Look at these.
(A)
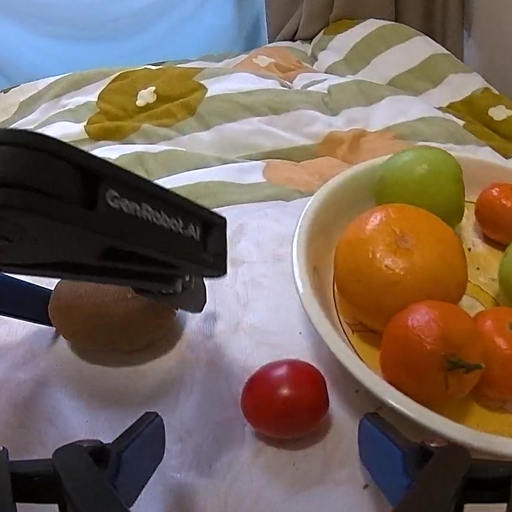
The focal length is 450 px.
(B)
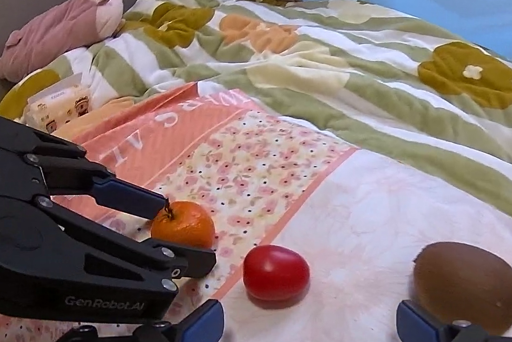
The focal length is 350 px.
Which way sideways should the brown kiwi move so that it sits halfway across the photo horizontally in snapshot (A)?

right

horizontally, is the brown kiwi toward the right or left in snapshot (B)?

right

